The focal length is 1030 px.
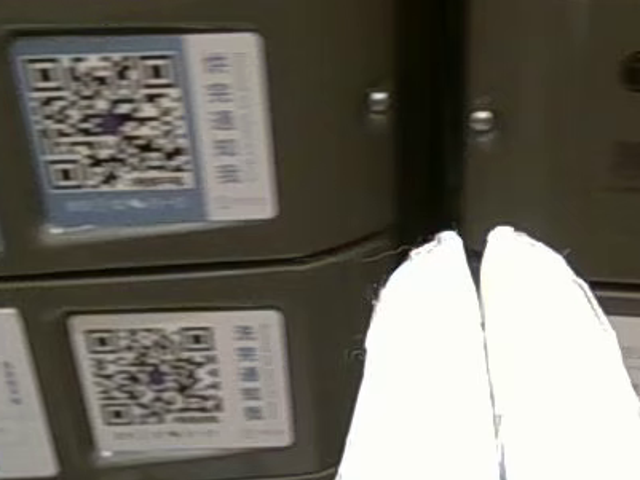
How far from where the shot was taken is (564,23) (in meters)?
0.402

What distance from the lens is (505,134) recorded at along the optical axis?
442 mm

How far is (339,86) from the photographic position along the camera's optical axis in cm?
45.1

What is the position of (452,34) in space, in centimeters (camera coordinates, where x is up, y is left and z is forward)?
(8.7, -5.8, 45.2)

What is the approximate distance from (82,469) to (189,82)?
22.3cm

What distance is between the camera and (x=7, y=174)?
458 mm

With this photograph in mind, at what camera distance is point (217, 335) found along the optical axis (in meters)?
0.504

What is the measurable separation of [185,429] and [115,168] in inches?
5.86

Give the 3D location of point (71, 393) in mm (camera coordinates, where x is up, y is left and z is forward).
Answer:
(-75, 120, 520)

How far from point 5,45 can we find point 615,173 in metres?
0.249

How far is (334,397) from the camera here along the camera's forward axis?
533 millimetres

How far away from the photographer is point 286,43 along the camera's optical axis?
432 mm

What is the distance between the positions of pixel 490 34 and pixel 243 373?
20.4 cm

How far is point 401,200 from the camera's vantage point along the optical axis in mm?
502

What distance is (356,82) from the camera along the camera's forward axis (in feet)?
1.492

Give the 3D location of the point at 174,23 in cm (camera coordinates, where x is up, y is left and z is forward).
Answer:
(8.5, 5.5, 42.5)
